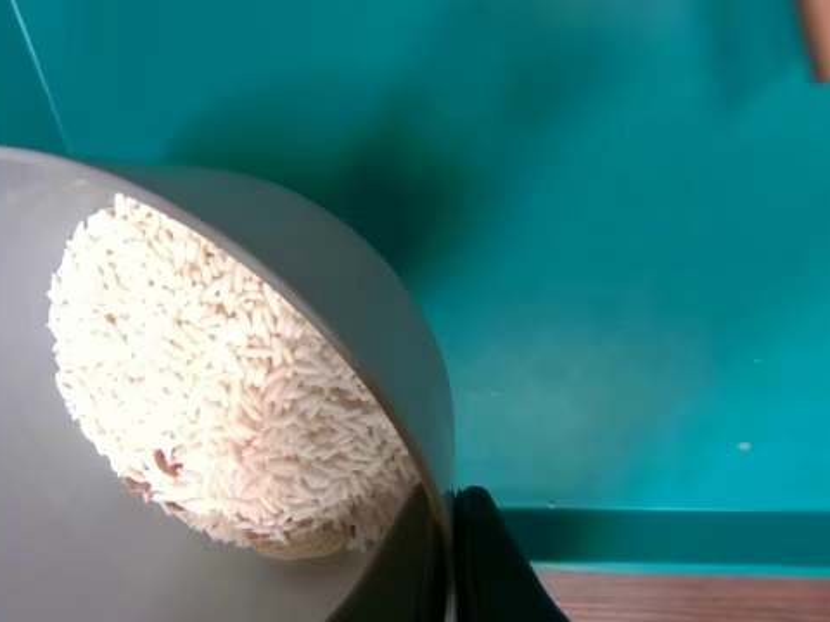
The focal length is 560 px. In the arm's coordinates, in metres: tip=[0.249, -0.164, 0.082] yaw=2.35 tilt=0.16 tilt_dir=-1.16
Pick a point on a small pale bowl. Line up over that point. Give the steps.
Small pale bowl: at (0, 434)
Going straight down, the gripper lands at: (491, 315)
Offset right in the picture ≈ -0.100 m
Offset up in the picture ≈ -0.005 m
Picture right, in the arm's axes = (cos(yaw), sin(yaw)) = (cos(2.35), sin(2.35)) = (-0.703, 0.711)
Picture up, in the arm's axes = (-sin(yaw), cos(yaw)) = (-0.711, -0.703)
Move = offset right * picture right + offset up * picture up = -0.100 * (-0.703, 0.711) + (-0.005) * (-0.711, -0.703) = (0.074, -0.068) m
Target = tip + move = (0.249, -0.164) + (0.074, -0.068) = (0.323, -0.232) m
Distance to move = sqrt(0.074^2 + (-0.068)^2) = 0.100 m
Lined up before moving (within 0.02 m)? 0.100 >= 0.02, so no
